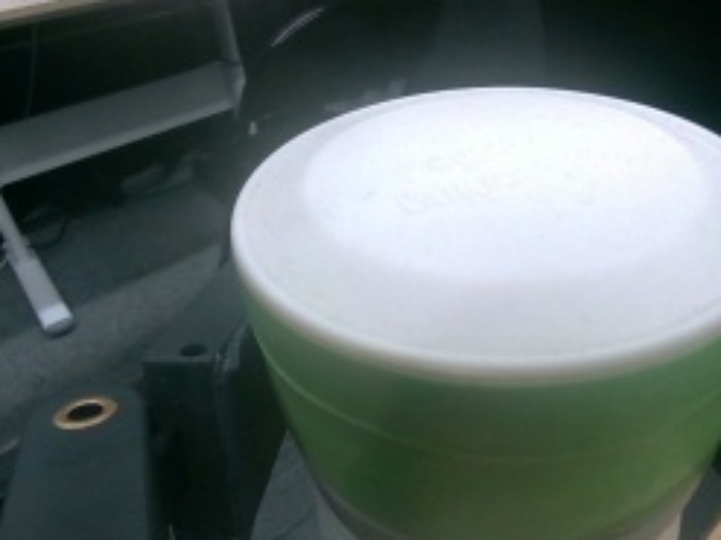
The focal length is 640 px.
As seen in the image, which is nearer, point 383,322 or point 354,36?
point 383,322

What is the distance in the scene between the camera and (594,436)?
0.199ft

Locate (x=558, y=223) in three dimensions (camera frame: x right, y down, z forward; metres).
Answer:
(0.022, -0.005, 0.070)

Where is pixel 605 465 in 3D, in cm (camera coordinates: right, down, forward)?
(2.6, 2.1, 6.3)

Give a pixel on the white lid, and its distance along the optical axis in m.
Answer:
(512, 223), 0.071 m

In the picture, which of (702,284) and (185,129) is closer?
(702,284)

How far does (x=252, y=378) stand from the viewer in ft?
0.274

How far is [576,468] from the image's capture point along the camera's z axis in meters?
0.063

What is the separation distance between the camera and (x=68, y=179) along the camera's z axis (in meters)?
2.100

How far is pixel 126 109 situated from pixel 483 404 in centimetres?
198.4

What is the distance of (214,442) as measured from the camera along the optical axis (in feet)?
0.258

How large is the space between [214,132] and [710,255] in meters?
2.247

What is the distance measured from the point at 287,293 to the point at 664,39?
1.025m

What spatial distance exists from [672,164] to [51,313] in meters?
1.743

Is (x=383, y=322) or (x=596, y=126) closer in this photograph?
(x=383, y=322)

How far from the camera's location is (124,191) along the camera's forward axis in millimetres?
2111

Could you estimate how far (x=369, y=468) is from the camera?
0.070m

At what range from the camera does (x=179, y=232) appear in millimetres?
1916
